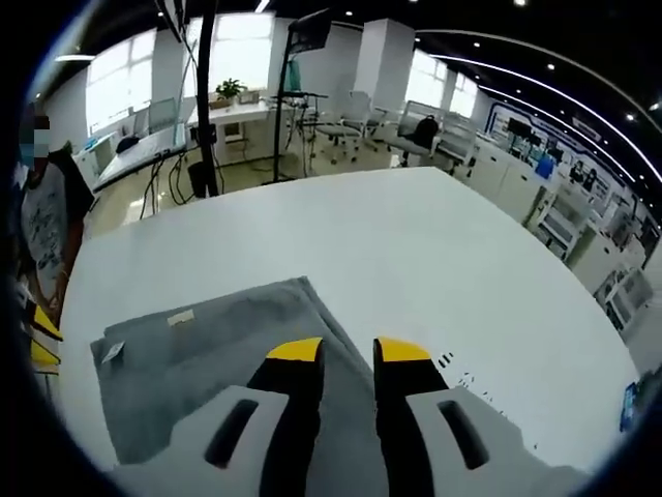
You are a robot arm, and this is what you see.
Need the closer of the spot at (383,90) and the towel @ (197,362) to the camera.
Answer:
towel @ (197,362)
Estimate the distance from the camera to the cream tag @ (179,318). In inches, please. No need to be exact. Just the number.
Answer:
8
How far away from the viewer does the spot at (494,247) sit, in inches? No need to be exact. Just the number.
Answer:
17
is the spot at (456,181) further away than 40 in from cam
Yes or no?
Answer:
no
